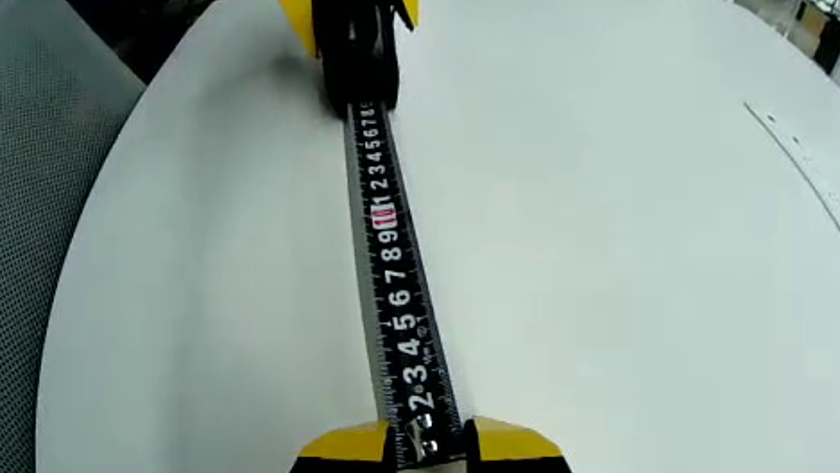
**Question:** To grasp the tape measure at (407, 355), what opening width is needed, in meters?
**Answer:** 0.024

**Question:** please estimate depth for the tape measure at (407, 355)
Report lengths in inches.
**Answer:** 5.0

